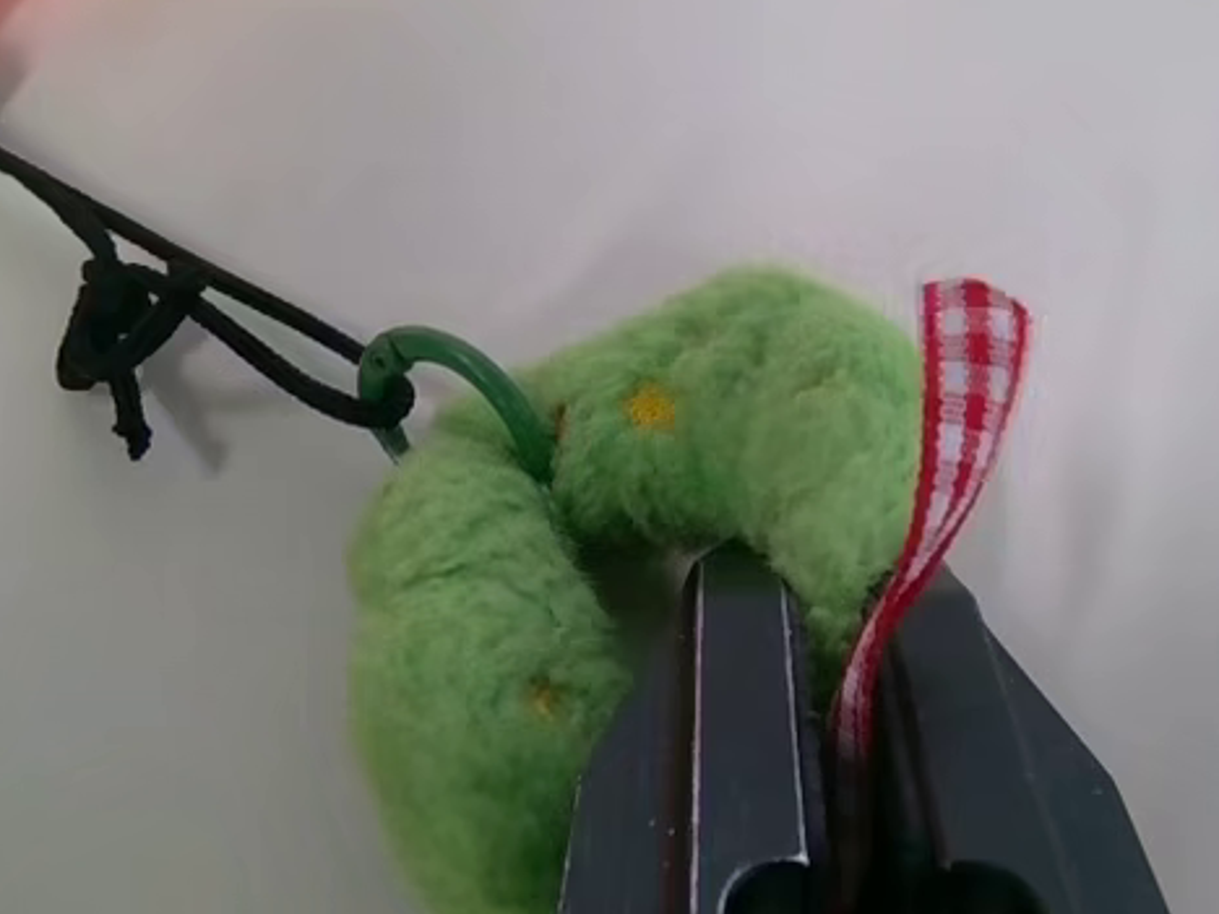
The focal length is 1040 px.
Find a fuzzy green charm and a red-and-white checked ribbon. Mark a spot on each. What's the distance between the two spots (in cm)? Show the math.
Fuzzy green charm: at (748, 412), depth ≈ 8.9 cm
Red-and-white checked ribbon: at (972, 329), depth ≈ 7.4 cm
Gap in the image plane ≈ 1.6 cm
Depth gap = 8.9 - 7.4 = 1.5 cm
Total distance = √(gap in the image plane² + depth gap²) = √(1.6² + 1.5²) = 2.2 cm
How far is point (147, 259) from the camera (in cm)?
12.4
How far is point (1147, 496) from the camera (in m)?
0.111
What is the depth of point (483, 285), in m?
0.122
